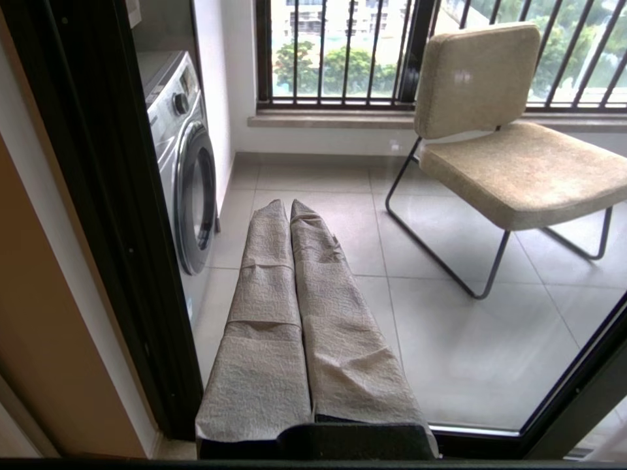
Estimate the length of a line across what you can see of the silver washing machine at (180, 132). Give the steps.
Actual size ≈ 79.0 cm
Edges: (165, 52), (208, 278)
Size in pixels = √((208 - 165)² + (278 - 52)²) = 230 px
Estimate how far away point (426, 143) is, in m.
1.70
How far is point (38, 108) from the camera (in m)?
0.56
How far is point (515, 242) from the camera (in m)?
1.77
